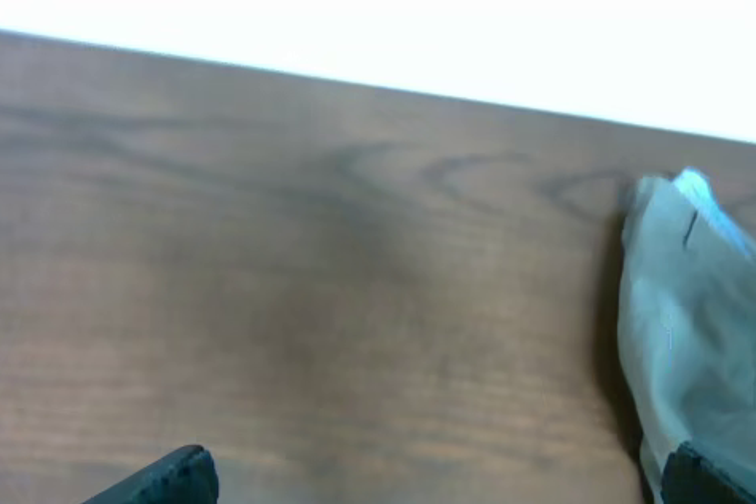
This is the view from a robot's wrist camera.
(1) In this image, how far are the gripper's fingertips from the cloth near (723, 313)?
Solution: 419 mm
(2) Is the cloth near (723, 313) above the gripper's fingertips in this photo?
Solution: yes
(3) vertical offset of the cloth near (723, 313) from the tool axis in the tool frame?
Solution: down by 140 mm
